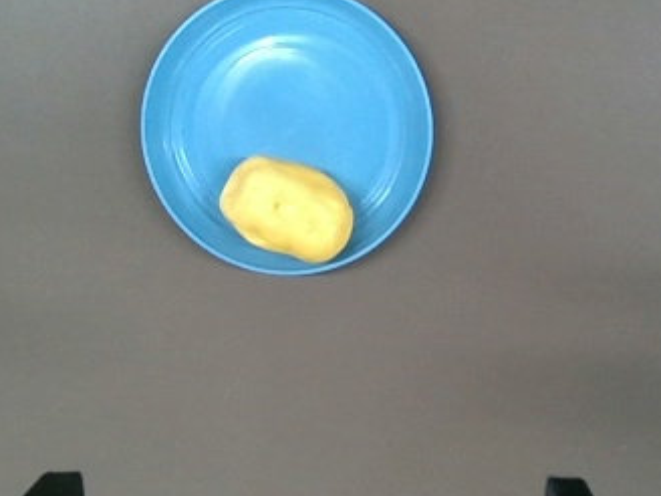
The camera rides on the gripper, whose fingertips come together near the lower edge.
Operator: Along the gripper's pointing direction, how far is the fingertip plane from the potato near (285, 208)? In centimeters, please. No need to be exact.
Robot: The potato near (285, 208) is 35 cm ahead.
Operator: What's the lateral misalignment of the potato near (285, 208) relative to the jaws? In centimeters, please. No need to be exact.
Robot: That's 4 cm left.
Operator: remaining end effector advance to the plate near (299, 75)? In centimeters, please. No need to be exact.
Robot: 39 cm from the fingertips.
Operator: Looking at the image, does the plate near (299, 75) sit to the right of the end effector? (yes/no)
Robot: no
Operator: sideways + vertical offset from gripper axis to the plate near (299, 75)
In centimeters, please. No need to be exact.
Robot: Move 4 cm left and 11 cm up.
